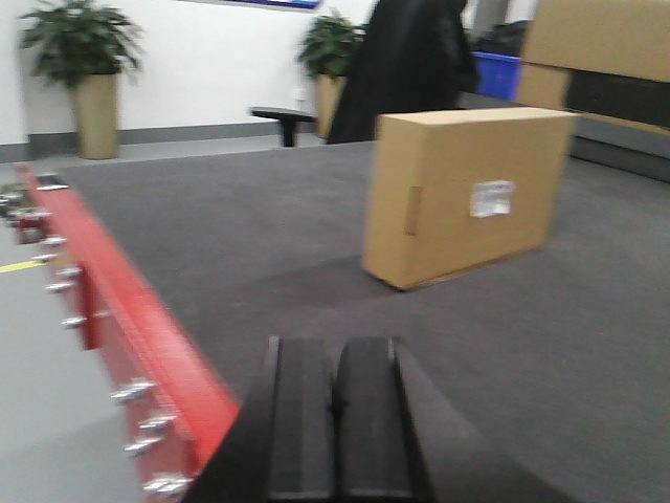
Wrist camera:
> How far is the dark grey belt at [261, 240] located from the larger cardboard box at [601, 58], in meters? Just the number.
0.949
> From where this photo was taken, how far away is the small white label at [492, 196], in meters? Just the number.
0.525
> Can you tell if the package at [461, 194] is closer to the camera than the larger cardboard box at [601, 58]? (Y/N)
Y
> Which of the two, pixel [394, 127] or the dark grey belt at [261, 240], is further from the camera?
dark grey belt at [261, 240]
